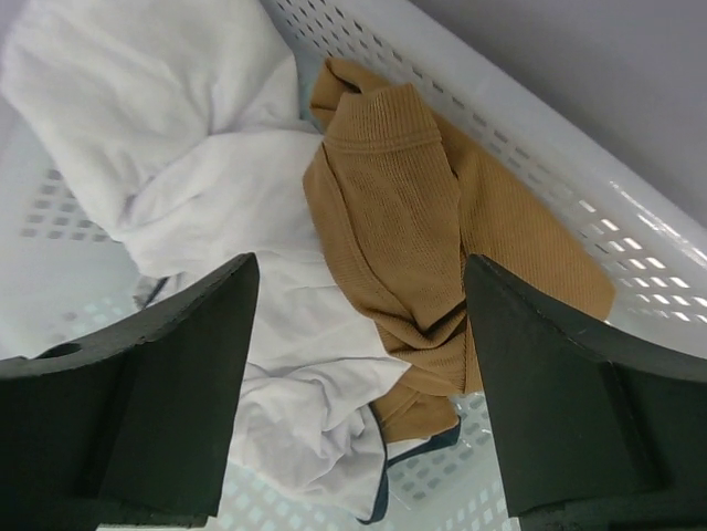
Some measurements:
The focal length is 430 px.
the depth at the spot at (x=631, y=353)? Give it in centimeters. ~7.5 cm
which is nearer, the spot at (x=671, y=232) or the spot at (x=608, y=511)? The spot at (x=608, y=511)
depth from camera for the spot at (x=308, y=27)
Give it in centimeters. ~22.0 cm
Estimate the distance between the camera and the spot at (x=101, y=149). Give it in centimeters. ~23.6 cm
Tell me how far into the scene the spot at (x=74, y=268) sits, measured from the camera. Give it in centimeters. ~27.9 cm
